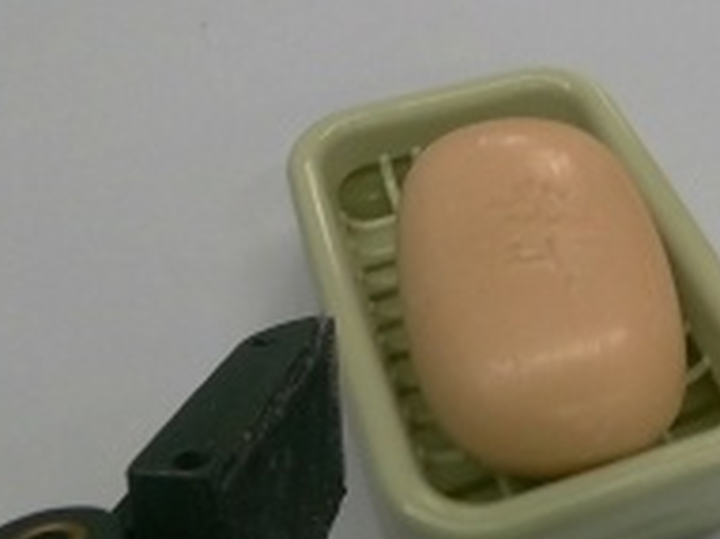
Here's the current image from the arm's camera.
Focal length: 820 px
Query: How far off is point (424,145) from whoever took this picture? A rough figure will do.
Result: Close to 217 mm.
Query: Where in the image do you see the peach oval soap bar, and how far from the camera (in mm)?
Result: (540,292), 157 mm
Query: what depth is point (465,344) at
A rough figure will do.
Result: Depth: 156 mm.
